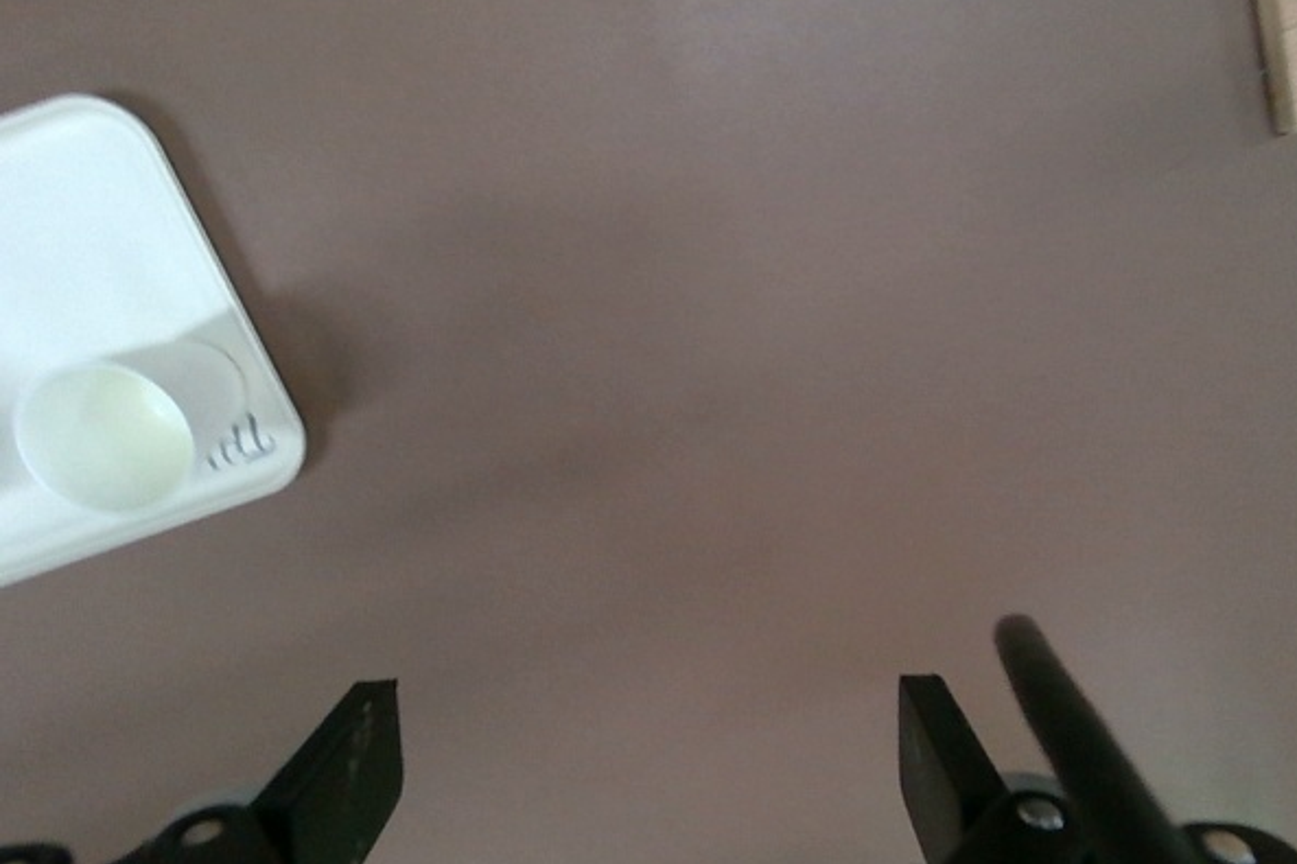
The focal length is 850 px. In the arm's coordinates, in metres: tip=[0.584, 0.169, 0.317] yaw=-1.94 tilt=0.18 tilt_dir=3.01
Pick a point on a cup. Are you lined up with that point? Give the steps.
Cup: at (114, 432)
Going straight down, the gripper lands at: (652, 321)
Gap right in the picture ≈ -0.260 m
Gap up in the picture ≈ -0.032 m
Picture right, in the arm's axes = (cos(yaw), sin(yaw)) = (cos(-1.94), sin(-1.94)) = (-0.361, -0.933)
Picture up, in the arm's axes = (-sin(yaw), cos(yaw)) = (0.933, -0.361)
Move = gap right · picture right + gap up · picture up = -0.260 · (-0.361, -0.933) + (-0.032) · (0.933, -0.361) = (0.064, 0.254) m
New position = tip + move = (0.584, 0.169) + (0.064, 0.254) = (0.648, 0.423) m
Length of the move = √(0.064² + 0.254²) = 0.262 m
Lined up (within 0.02 m)? 0.262 ≥ 0.02, so no
